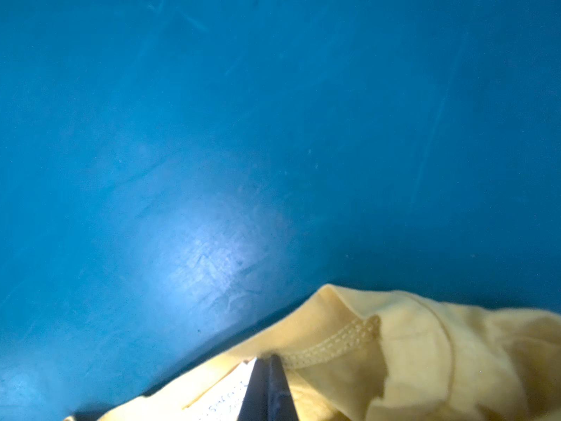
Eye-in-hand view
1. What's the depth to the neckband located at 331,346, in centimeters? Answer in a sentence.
In camera coordinates, the neckband located at 331,346 has a depth of 8.5 cm.
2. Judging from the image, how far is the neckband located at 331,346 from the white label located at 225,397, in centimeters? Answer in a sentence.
A straight line from the neckband located at 331,346 to the white label located at 225,397 would be 5.2 cm long.
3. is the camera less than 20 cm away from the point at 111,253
Yes.
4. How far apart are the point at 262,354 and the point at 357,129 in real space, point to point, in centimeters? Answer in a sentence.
As the crow flies, the point at 262,354 to the point at 357,129 is 8.4 cm.
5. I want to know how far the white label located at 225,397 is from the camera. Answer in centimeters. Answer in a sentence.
The depth at the white label located at 225,397 is 9.7 cm.
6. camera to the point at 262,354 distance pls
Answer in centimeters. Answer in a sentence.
The point at 262,354 lies at roughly 9.1 cm from the camera.
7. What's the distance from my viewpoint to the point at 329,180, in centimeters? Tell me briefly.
The point at 329,180 is at a depth of 7.9 cm.
